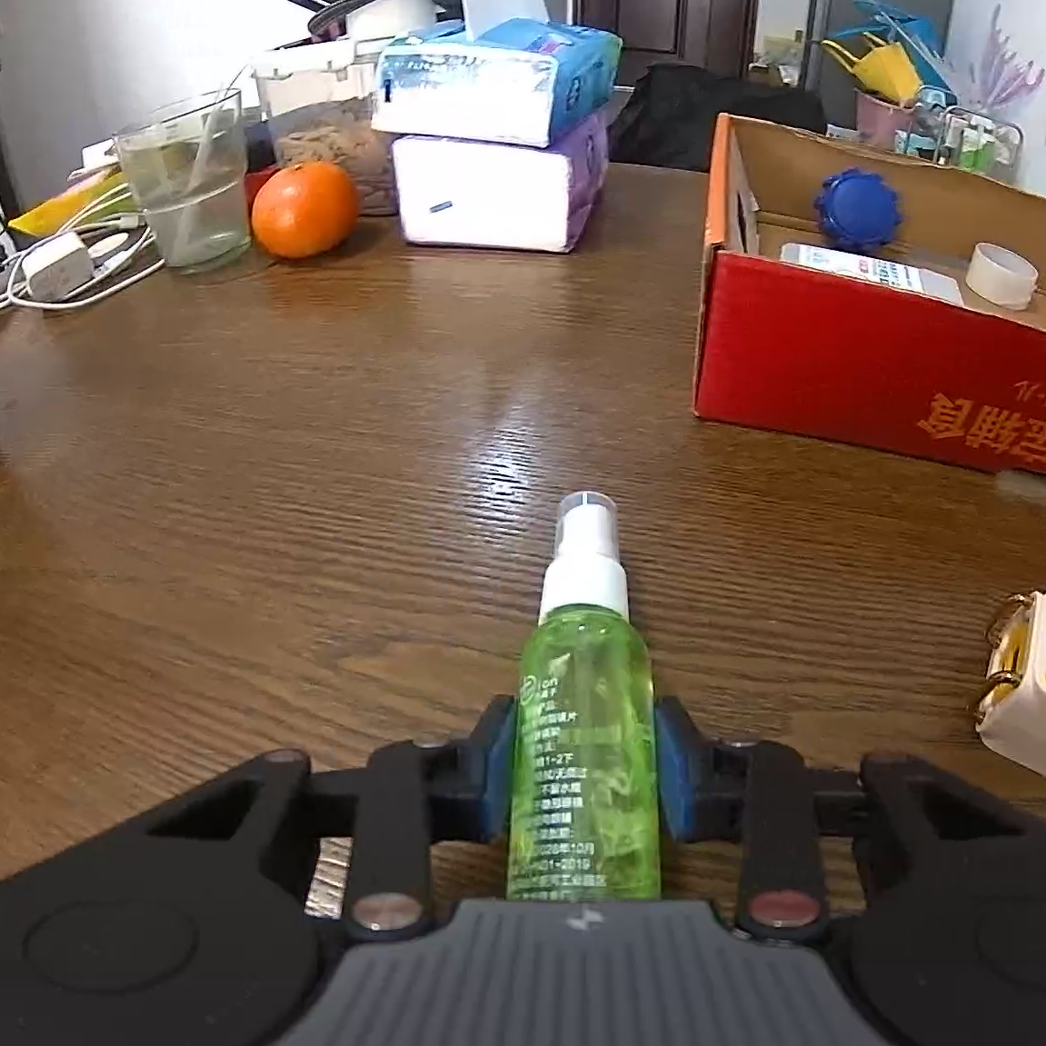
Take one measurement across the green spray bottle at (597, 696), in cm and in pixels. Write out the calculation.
Physical size ~ 2.8 cm
Edge pixels: (518, 696), (652, 696)
Size in pixels = 652 - 518 = 134 px
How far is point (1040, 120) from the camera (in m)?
1.240
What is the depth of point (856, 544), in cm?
21.5
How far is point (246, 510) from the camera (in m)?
0.220
